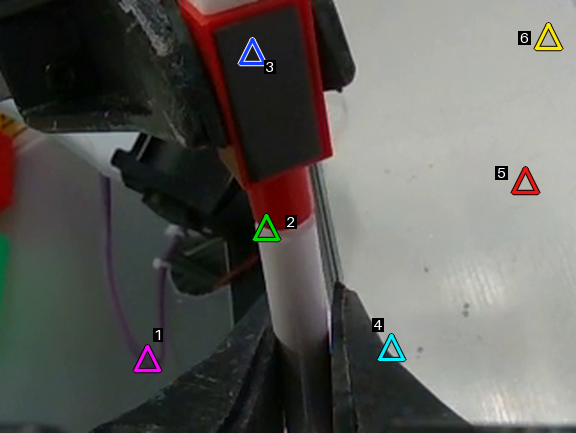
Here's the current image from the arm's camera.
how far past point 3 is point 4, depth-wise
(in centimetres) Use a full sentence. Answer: In this image, point 4 is behind point 3 by roughly 39.0cm.
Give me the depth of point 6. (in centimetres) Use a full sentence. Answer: From the viewpoint of this photo, point 6 is 49.8cm away.
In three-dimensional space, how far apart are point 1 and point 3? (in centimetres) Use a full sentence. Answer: The segment joining point 1 and point 3 has a length of 54.5cm.
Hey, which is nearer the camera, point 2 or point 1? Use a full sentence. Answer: Looking at point 2 and point 1, the camera sits closer to point 2.
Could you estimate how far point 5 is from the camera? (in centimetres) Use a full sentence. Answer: From the viewpoint of this photo, point 5 is 46.3cm away.
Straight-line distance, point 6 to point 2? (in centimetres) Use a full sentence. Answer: The estimated distance from point 2 to point 6 is 46.3cm.
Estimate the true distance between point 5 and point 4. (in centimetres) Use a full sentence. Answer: The distance of point 5 from point 4 is about 14.7cm.
